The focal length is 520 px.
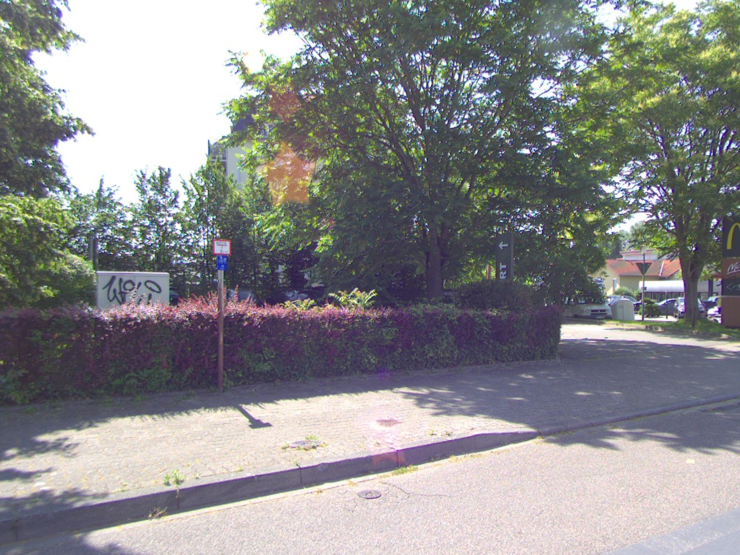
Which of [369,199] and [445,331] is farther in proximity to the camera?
[369,199]

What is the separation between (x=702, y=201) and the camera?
2018 centimetres

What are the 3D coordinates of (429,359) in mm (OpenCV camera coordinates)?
(1084, 1455, 9615)

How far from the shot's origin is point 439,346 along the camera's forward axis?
965cm

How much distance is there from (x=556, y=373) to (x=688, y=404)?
2.18 metres

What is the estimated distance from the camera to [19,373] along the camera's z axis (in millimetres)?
5948

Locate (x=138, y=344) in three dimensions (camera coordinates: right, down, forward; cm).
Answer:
(-301, 84, 665)

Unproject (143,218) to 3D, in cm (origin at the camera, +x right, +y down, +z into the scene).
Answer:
(-1286, -321, 2919)

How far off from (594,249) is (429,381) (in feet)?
86.2

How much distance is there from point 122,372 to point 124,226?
25526mm

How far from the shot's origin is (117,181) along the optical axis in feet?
96.7

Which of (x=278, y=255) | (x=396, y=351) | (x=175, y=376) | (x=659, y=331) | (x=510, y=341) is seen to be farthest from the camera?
(x=278, y=255)

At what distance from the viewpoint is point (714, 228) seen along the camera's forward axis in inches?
1015

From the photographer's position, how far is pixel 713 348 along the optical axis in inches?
580

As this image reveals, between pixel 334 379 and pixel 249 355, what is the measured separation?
1.42 m

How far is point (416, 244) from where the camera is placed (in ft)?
49.7

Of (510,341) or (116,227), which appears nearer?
(510,341)

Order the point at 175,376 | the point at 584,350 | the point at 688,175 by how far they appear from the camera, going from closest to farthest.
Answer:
the point at 175,376, the point at 584,350, the point at 688,175

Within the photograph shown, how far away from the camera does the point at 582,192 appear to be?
41.5 ft

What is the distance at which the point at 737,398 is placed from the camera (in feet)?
27.5

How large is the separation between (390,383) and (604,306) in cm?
2506

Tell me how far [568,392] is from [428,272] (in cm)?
898
